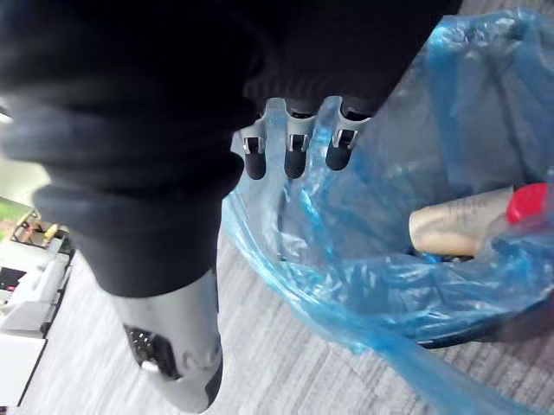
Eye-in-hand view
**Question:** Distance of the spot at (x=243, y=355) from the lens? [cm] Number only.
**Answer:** 57.6

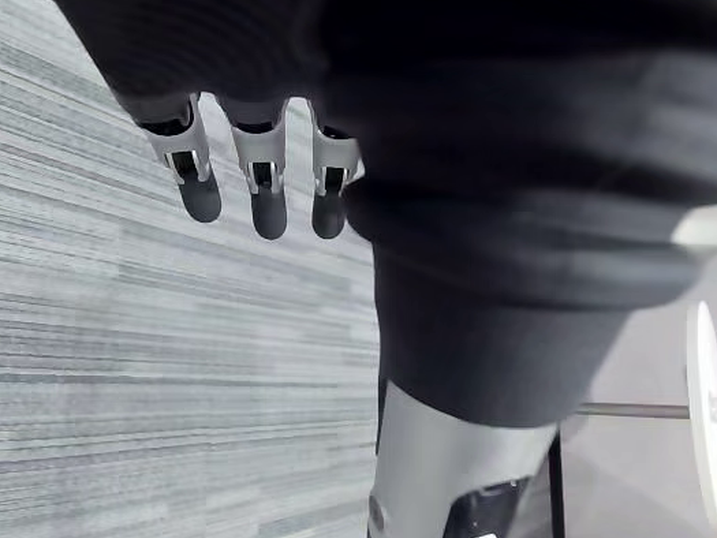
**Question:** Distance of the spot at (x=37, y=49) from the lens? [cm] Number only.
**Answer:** 54.0

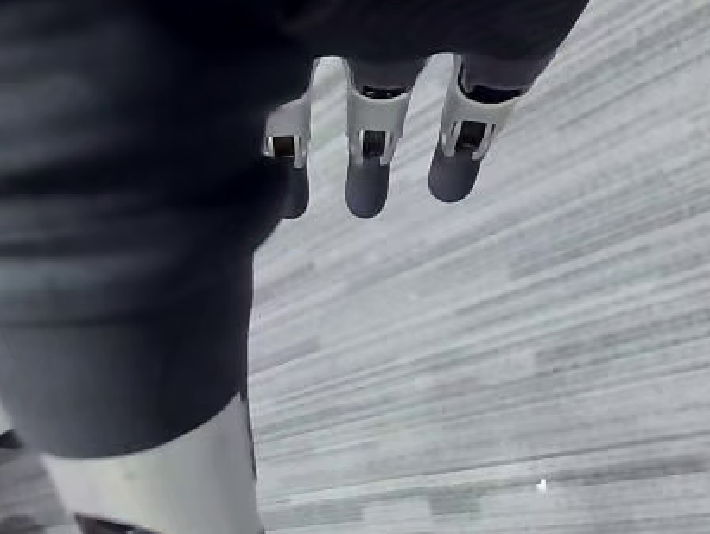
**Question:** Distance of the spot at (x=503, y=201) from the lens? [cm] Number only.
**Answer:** 67.2

